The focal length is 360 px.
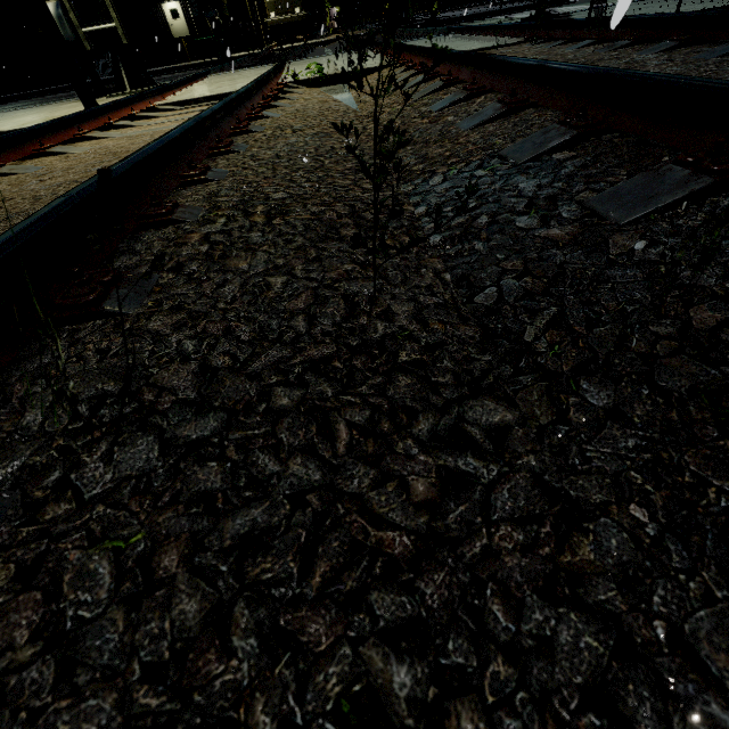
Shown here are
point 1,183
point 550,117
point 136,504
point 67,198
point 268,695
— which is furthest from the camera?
point 1,183

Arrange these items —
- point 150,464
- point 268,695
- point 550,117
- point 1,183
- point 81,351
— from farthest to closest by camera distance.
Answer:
point 1,183
point 550,117
point 81,351
point 150,464
point 268,695

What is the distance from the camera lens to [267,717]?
16.6 inches

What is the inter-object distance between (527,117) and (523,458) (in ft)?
7.15

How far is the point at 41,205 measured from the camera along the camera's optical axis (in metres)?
2.10

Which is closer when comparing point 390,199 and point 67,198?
point 67,198

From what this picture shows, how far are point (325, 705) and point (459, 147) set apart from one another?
235 centimetres

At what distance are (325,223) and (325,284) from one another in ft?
1.57

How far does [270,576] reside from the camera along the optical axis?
0.53 meters

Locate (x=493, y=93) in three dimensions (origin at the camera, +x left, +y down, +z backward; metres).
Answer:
(-0.94, -1.98, -2.66)

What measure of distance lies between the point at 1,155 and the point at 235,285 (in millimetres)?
3849

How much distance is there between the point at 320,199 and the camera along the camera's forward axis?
1.70 m

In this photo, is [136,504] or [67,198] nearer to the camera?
[136,504]

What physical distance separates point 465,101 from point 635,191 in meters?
2.07

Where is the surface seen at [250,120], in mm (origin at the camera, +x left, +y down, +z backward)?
(1067, -2278, -3398)

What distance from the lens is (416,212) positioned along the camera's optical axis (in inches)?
63.1

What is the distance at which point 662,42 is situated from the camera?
10.9 ft

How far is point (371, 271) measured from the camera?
120 centimetres

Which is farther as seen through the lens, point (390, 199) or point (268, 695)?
point (390, 199)

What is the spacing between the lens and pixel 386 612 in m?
0.50

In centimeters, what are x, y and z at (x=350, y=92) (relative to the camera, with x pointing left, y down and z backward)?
(19, -370, -496)

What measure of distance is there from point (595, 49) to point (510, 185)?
4.07m

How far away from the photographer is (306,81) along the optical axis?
577 cm
